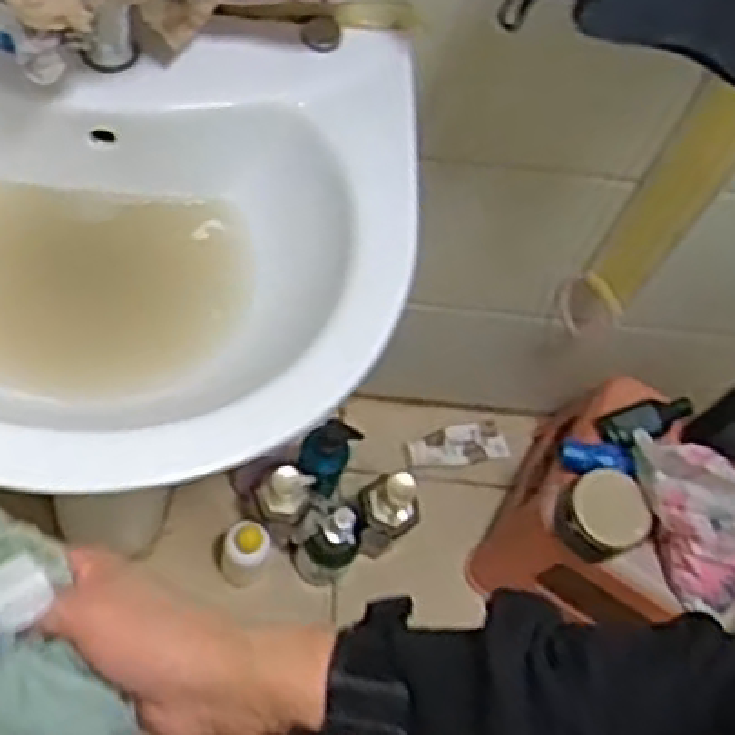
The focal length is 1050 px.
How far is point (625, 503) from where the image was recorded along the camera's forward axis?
1235 millimetres

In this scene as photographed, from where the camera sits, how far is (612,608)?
139.3 centimetres

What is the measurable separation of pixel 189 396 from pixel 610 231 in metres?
0.610

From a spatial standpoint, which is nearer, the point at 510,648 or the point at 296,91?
the point at 510,648

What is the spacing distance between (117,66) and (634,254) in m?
0.647

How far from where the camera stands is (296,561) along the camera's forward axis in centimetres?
150.8

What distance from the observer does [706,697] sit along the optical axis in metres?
0.424

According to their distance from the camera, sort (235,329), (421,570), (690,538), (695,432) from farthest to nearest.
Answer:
(421,570), (695,432), (690,538), (235,329)

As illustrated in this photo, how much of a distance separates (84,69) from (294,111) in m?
0.187

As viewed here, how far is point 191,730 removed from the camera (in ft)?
1.604

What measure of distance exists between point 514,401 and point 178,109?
841 millimetres

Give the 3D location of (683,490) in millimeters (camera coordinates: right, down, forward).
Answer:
(330, 123, 1193)

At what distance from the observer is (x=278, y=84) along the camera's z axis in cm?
89.8

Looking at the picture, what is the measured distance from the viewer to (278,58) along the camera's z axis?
2.950ft

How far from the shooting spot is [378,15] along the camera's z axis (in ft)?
3.039

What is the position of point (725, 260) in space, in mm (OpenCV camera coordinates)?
(449, -141, 1382)

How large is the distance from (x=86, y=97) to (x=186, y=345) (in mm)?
232

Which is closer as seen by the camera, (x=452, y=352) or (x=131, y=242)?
(x=131, y=242)

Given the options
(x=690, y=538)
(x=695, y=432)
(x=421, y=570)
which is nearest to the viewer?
(x=690, y=538)

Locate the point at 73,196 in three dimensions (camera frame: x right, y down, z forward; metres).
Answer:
(-0.260, -0.150, 0.902)

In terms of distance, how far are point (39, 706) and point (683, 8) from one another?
0.569 m

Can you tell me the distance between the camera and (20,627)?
480mm

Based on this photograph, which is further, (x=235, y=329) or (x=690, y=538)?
(x=690, y=538)
